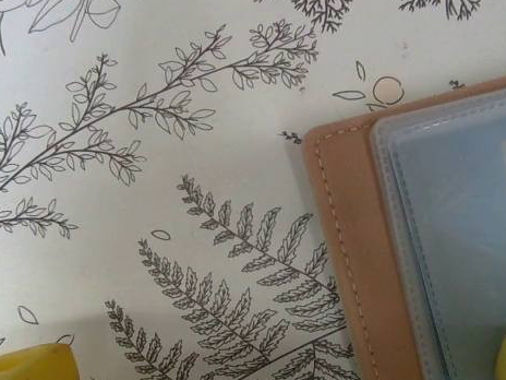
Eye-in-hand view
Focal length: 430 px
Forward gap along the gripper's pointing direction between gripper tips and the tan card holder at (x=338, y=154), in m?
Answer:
0.025 m.
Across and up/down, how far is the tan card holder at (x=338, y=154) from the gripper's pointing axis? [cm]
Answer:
Right by 1.2 cm and up by 3.9 cm.
